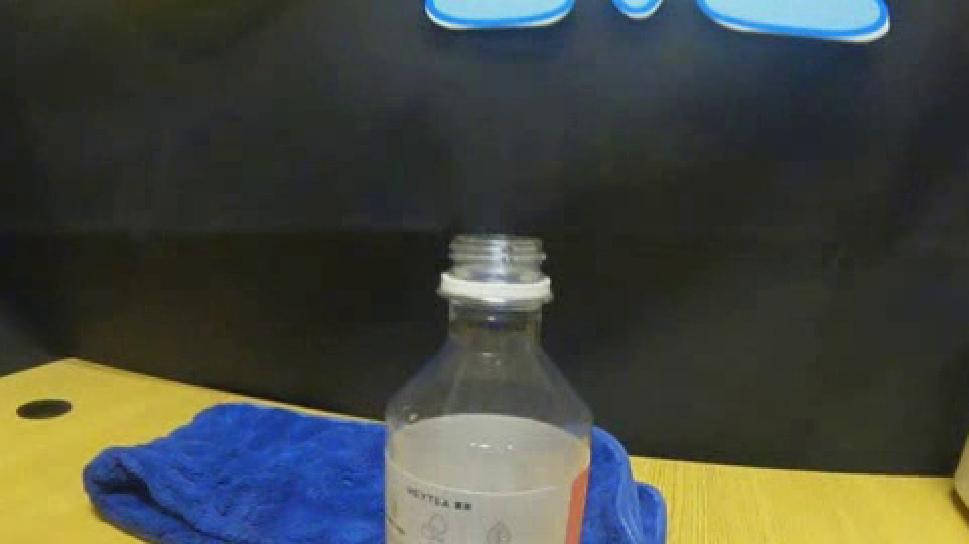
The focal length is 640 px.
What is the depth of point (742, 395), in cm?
47.4
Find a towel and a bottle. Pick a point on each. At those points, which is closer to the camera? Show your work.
Towel: pixel (256, 490), depth ≈ 35.8 cm
Bottle: pixel (490, 420), depth ≈ 16.6 cm
Comparison: 16.6 < 35.8
Closer to the camera: bottle
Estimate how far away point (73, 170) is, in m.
0.62
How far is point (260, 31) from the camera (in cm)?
51.9
